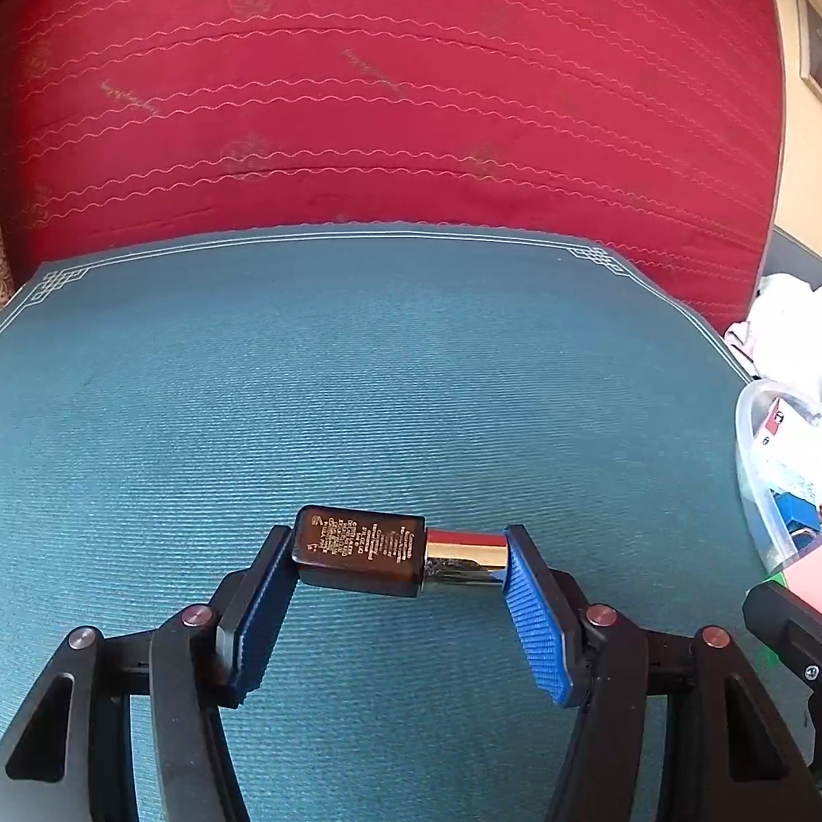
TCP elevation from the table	3.5 cm
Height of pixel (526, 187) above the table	4.9 cm
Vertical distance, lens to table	15.2 cm
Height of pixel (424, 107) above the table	14.9 cm
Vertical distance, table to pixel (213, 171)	6.8 cm
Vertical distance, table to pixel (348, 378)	0.0 cm
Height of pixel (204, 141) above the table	11.0 cm
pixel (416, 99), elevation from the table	16.1 cm
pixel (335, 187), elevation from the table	3.2 cm
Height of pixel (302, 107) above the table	14.4 cm
